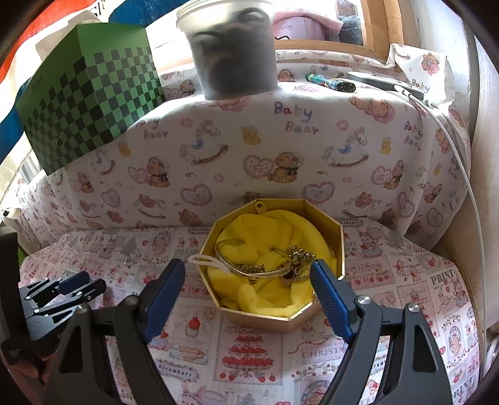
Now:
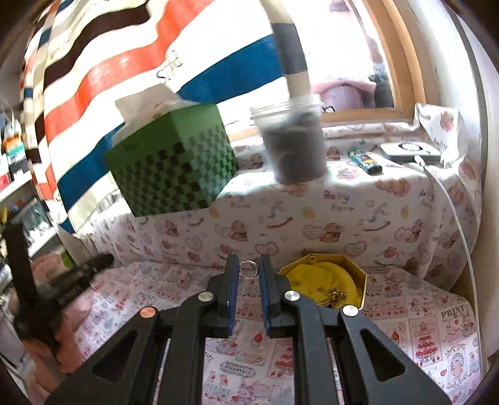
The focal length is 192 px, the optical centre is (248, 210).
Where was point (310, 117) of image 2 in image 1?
[256, 14]
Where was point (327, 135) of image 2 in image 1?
[279, 55]
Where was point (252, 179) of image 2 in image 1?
[176, 103]
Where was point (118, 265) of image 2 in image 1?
[52, 242]
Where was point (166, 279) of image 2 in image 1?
[89, 250]
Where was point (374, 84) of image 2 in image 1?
[341, 23]
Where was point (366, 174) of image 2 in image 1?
[334, 90]
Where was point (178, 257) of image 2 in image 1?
[100, 220]
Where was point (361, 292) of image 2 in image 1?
[336, 253]
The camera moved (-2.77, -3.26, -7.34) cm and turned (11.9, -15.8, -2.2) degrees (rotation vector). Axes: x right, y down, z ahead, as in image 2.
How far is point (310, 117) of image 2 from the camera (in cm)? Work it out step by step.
In image 1: (256, 14)
Lens distortion: too large to triangulate
Estimated depth ≈ 19.1 cm
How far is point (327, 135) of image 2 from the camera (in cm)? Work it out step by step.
In image 1: (279, 55)
Lens distortion: too large to triangulate
Estimated depth ≈ 27.5 cm
